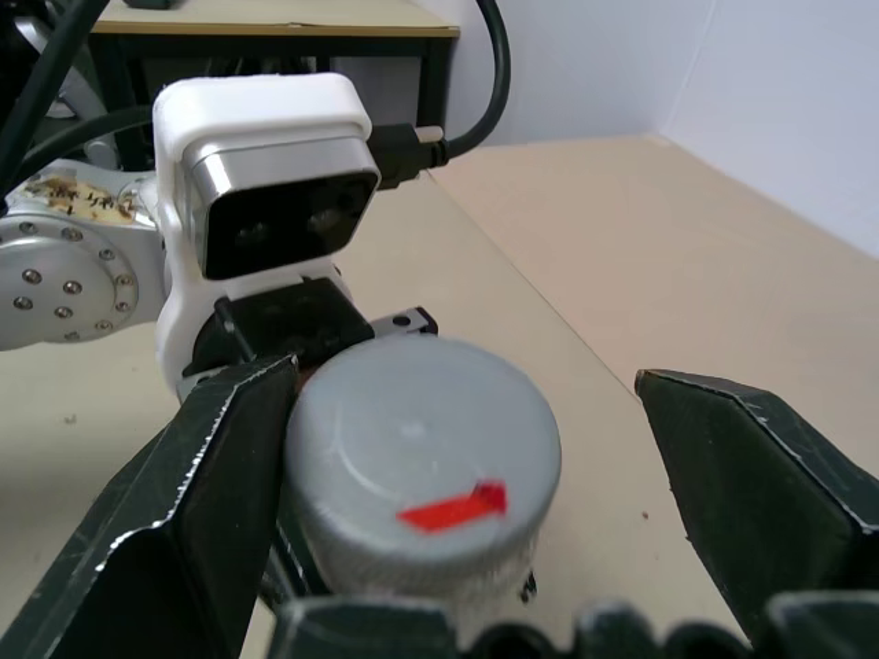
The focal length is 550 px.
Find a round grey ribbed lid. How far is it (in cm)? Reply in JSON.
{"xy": [407, 422], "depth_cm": 8.7}
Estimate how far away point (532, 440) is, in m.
0.090
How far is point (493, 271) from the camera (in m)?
0.487
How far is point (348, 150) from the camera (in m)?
0.124
